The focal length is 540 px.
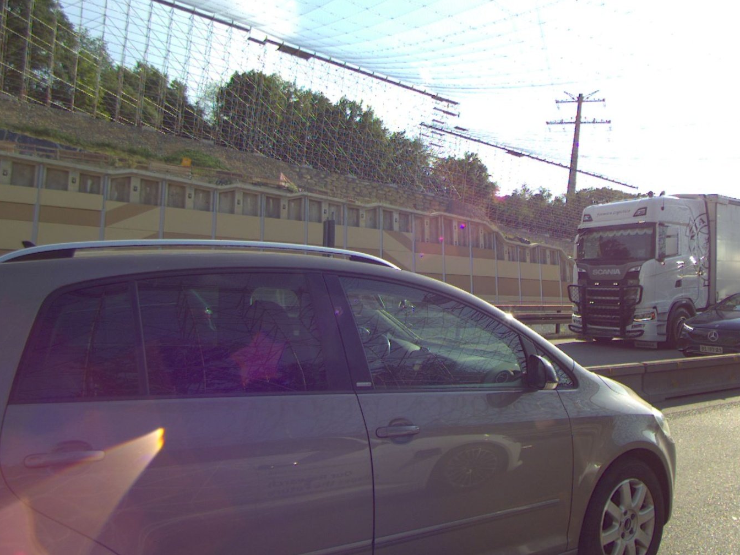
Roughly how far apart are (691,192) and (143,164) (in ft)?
183

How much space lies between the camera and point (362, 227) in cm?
6341

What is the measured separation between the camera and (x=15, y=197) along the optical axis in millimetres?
44952

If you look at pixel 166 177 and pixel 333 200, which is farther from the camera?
pixel 333 200

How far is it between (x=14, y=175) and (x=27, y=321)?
5350cm

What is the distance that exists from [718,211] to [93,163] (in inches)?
1899

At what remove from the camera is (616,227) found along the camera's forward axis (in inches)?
550

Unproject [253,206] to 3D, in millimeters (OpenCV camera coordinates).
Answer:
(-12271, -7204, 57178)

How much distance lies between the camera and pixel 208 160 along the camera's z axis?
67407 millimetres

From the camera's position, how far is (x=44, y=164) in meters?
46.9

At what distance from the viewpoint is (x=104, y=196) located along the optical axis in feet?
159

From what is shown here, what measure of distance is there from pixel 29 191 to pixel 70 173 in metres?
3.56

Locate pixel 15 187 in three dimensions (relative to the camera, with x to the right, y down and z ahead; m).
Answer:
(-29.24, -7.10, 45.00)

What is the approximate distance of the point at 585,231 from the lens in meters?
14.9

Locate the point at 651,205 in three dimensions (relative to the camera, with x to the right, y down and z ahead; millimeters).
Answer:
(7032, -1741, 13496)

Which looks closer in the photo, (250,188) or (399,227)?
(250,188)

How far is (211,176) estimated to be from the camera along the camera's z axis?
55.6m

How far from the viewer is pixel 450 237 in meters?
71.8

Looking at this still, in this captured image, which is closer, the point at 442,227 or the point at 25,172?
the point at 25,172

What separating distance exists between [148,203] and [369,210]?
2521 centimetres

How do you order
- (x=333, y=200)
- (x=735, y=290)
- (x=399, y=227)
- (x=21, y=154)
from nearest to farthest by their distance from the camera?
(x=735, y=290)
(x=21, y=154)
(x=333, y=200)
(x=399, y=227)

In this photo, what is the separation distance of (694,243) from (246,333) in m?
14.5

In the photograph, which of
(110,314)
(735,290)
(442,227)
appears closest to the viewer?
(110,314)
